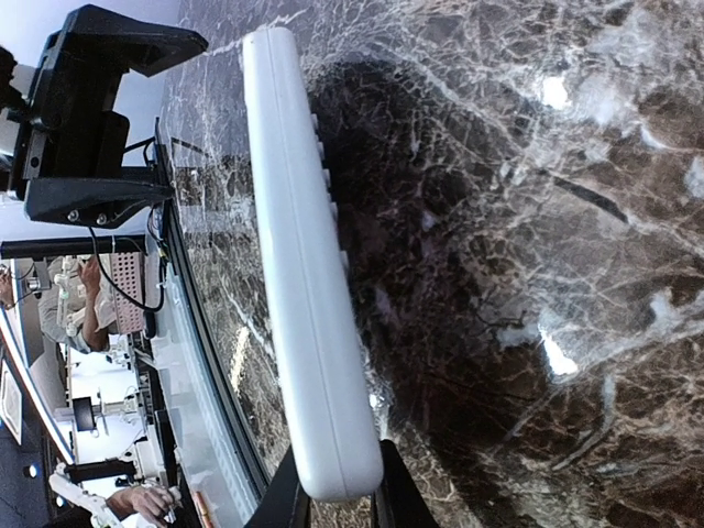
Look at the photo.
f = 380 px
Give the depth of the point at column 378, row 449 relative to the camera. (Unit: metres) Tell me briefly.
The point at column 378, row 449 sits about 0.06 m away.
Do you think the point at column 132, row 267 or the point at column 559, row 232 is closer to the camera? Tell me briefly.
The point at column 559, row 232, I think.
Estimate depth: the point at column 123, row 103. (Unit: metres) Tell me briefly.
0.60 m or so.
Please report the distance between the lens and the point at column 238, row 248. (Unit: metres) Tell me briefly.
Estimated at 0.22 m.
